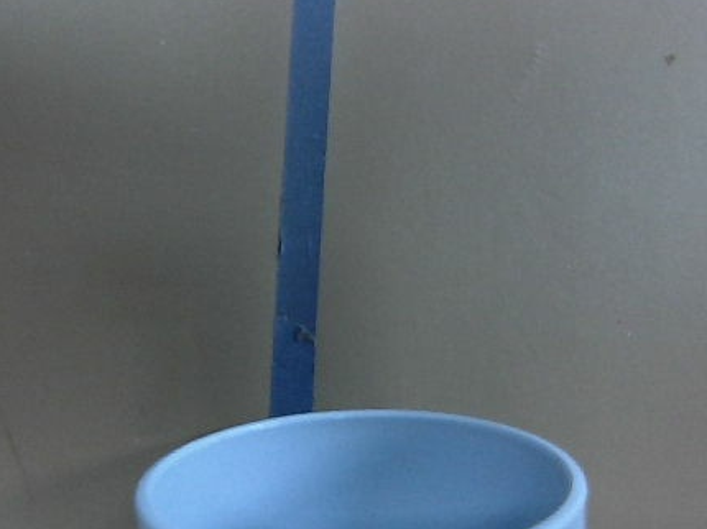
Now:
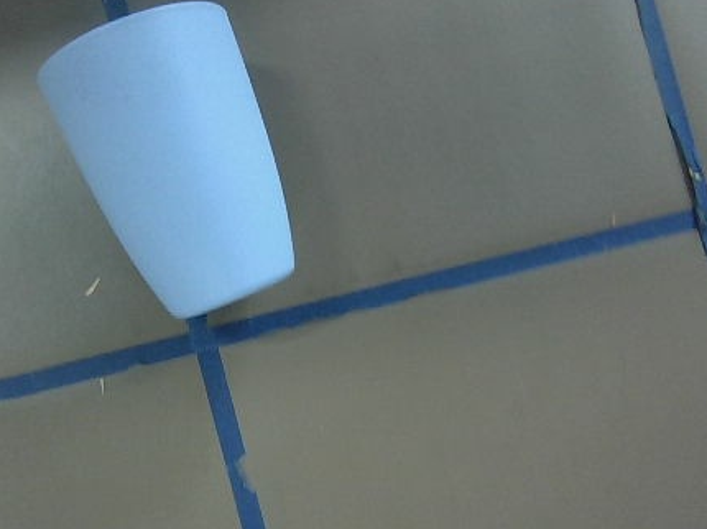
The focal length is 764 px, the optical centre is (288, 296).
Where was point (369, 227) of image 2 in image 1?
out of view
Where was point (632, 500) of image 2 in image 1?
out of view
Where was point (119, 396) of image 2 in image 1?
out of view
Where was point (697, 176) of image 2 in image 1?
out of view
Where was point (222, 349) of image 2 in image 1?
out of view
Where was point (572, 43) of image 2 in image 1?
out of view
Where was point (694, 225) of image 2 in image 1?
out of view
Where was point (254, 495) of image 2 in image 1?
out of view
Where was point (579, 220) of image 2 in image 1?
out of view
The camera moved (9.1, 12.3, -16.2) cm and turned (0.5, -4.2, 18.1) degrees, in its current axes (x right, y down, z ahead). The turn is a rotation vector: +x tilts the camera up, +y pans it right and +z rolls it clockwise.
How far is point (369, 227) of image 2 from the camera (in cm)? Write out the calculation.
Same point in image 1: out of view, so can't triangulate
Depth ~ 34.7 cm
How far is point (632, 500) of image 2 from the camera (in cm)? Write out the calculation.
Same point in image 1: out of view, so can't triangulate
Depth ~ 34.9 cm
